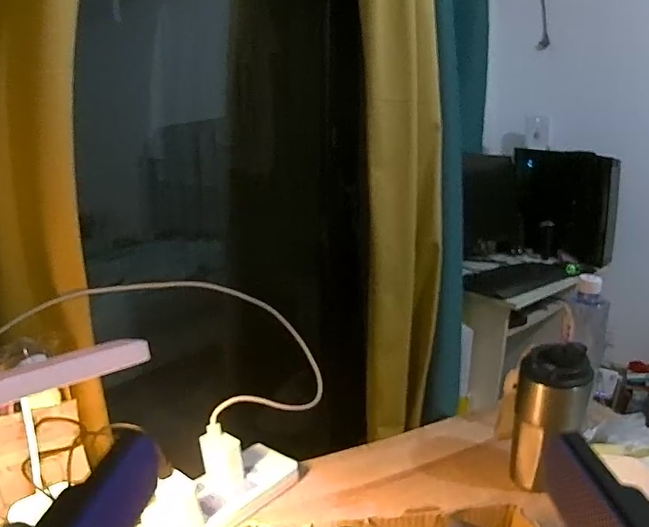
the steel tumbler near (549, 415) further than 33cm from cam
yep

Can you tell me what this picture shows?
A wooden table with a metal tumbler and a white charger plugged into a power strip stands in front of a dark window with yellow and teal curtains, with a computer desk in the background.

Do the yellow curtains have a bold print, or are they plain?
Plain

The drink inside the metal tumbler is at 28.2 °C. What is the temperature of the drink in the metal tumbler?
28.2 °C

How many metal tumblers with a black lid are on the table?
One

